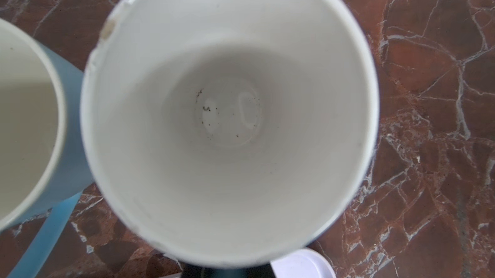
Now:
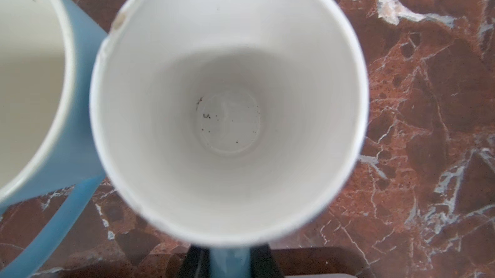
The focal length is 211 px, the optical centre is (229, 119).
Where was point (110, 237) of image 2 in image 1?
[89, 250]
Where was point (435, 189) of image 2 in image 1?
hidden
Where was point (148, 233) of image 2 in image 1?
[126, 240]
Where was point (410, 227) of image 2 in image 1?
hidden
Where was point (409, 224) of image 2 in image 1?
hidden
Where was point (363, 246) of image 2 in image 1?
hidden
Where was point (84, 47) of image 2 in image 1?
[71, 93]
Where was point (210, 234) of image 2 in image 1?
moved
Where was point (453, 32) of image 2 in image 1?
hidden
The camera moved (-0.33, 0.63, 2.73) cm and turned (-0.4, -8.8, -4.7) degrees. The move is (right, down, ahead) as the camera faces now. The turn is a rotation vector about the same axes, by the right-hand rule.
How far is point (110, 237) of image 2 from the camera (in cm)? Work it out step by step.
Same point in image 1: (89, 250)
Lens distortion: small, but non-square pixels can throw off triangulation
Depth by eye: about 15.7 cm
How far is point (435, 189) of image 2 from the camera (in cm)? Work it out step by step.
Same point in image 1: hidden, so can't triangulate
Depth by eye: about 16.2 cm
